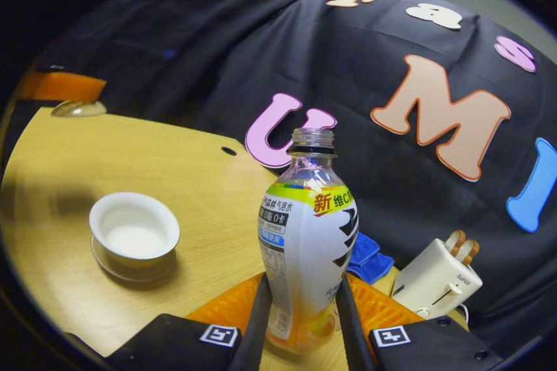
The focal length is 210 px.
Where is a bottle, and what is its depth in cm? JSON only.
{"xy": [308, 214], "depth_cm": 8.9}
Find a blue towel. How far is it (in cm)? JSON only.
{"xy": [369, 266], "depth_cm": 38.9}
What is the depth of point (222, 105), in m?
0.774
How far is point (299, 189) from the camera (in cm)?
9.4
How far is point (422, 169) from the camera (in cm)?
49.5
